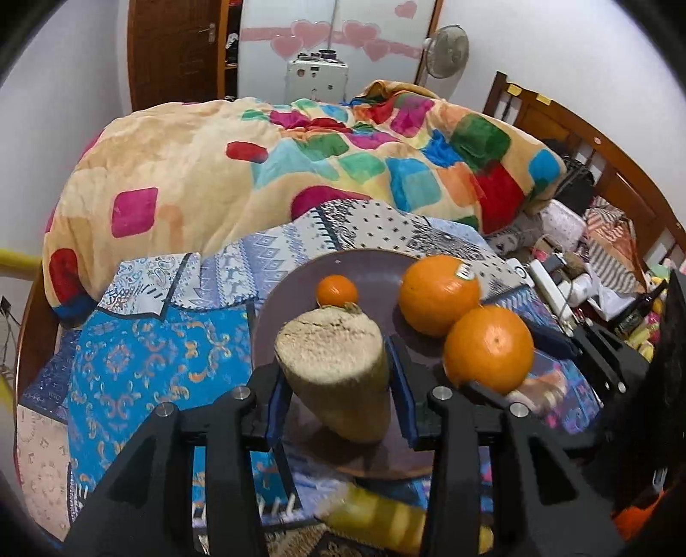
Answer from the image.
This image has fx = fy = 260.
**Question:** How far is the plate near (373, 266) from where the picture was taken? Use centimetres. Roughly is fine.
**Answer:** 24 centimetres

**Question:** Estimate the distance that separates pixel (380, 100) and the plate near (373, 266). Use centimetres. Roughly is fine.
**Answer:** 89 centimetres

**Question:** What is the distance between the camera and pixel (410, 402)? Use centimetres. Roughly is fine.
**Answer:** 7 centimetres

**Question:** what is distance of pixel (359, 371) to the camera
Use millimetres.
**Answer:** 78 millimetres

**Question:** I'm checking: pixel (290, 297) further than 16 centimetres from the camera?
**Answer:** yes

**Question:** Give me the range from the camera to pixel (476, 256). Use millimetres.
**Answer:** 293 millimetres

